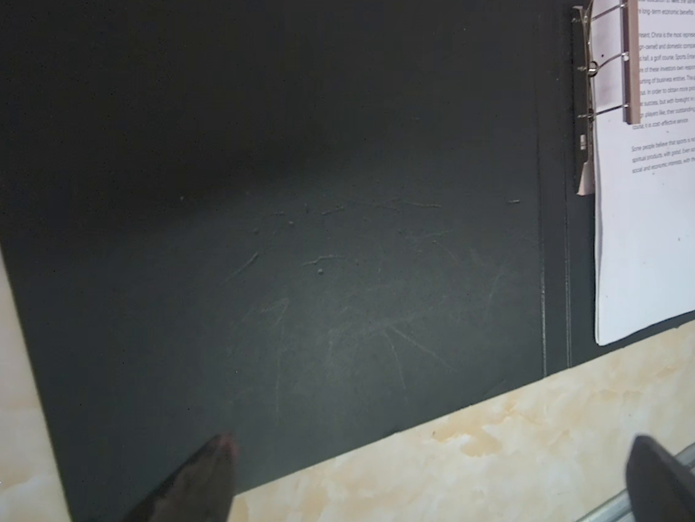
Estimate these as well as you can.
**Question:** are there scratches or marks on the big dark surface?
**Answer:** yes, there are several light scratches and creases on it.

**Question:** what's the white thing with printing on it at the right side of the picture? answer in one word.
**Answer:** paper

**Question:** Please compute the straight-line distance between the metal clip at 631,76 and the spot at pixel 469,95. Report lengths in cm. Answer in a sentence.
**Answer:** The direct distance between the metal clip at 631,76 and the spot at pixel 469,95 works out to 9.3 centimeters.

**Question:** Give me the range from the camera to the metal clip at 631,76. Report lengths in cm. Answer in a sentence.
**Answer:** Seen from the camera, the metal clip at 631,76 lies at a depth of 19.2 centimeters.

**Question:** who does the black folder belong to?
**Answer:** i can't tell from the photo who owns it.

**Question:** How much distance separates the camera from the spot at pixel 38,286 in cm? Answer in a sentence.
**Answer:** The scene depth at the spot at pixel 38,286 is 17.6 centimeters.

